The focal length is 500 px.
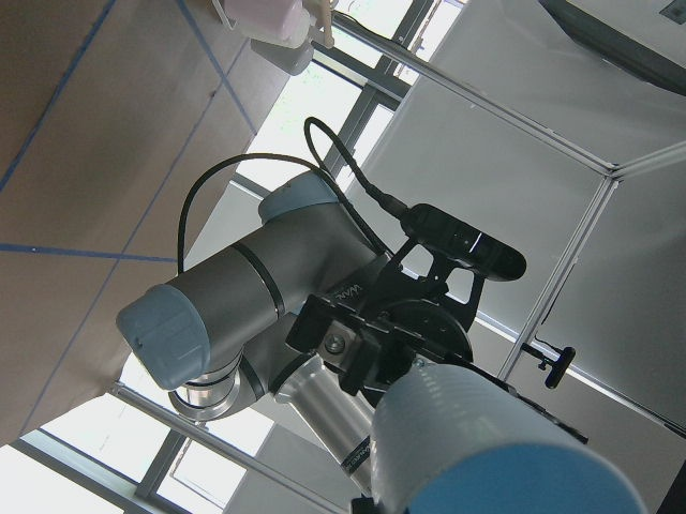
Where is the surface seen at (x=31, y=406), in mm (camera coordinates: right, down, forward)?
(-581, 273, 925)

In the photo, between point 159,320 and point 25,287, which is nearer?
point 159,320

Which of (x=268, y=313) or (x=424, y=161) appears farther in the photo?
(x=424, y=161)

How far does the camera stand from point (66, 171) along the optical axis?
0.653 metres

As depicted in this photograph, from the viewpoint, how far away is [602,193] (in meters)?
1.354

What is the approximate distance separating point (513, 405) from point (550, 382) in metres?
1.283

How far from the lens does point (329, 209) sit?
0.442m

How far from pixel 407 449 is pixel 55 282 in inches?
30.94

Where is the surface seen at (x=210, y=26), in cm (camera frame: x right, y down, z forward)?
(-21.5, -37.8, 80.5)

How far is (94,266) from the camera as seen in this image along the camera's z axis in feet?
2.852

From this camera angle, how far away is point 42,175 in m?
0.609

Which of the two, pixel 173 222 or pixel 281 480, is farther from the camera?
pixel 281 480

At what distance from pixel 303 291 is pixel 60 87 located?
38.3cm

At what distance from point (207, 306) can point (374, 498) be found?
0.864ft

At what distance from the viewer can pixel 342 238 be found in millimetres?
434

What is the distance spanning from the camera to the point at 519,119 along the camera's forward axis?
1354 millimetres

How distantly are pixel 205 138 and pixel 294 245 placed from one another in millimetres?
702

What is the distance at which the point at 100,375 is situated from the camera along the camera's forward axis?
1.194 m

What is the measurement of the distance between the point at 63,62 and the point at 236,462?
1080mm

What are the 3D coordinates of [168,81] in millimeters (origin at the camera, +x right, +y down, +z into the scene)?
(-271, -277, 773)

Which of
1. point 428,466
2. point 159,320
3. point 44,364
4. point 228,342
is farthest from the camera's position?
point 44,364

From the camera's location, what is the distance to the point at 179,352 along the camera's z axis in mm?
370

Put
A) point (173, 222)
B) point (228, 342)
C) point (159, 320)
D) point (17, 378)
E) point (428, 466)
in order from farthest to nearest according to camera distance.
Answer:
1. point (173, 222)
2. point (17, 378)
3. point (228, 342)
4. point (159, 320)
5. point (428, 466)
